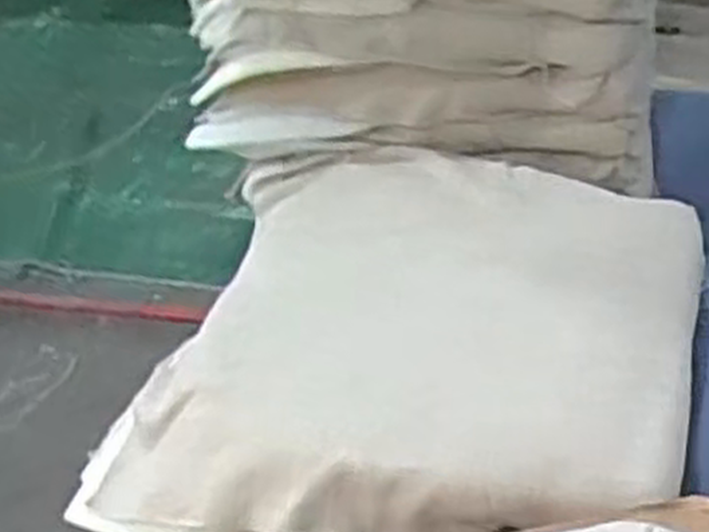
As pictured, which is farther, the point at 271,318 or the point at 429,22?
the point at 429,22

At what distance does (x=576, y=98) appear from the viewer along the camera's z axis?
125.0 centimetres

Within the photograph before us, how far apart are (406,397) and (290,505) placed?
0.464 ft

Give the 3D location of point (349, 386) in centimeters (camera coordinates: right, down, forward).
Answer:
(-0.5, 11.1, 97.1)

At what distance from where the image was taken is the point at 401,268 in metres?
1.090

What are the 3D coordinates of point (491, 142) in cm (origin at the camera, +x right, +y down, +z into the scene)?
(17.4, -15.7, 133.0)

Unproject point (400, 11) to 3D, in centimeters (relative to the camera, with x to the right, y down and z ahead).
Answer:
(5.7, -31.7, 130.2)

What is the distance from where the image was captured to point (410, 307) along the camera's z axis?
104.7cm

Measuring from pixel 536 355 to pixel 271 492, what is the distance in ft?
0.918

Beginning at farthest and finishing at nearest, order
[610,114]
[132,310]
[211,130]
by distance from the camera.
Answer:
[132,310] > [211,130] > [610,114]

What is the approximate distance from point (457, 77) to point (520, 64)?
0.260 feet

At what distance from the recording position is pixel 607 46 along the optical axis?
1238 millimetres

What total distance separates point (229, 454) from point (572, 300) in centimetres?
37.4

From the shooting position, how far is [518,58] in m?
1.284

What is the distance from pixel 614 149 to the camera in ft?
4.262

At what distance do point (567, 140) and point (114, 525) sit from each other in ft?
2.291

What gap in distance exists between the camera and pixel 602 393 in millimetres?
957

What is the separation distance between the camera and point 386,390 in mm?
967

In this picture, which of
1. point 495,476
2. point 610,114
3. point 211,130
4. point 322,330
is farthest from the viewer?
point 211,130

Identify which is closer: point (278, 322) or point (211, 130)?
point (278, 322)

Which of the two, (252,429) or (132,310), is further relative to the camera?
(132,310)

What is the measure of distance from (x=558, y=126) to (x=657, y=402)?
1.496 ft

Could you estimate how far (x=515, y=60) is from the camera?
1285mm
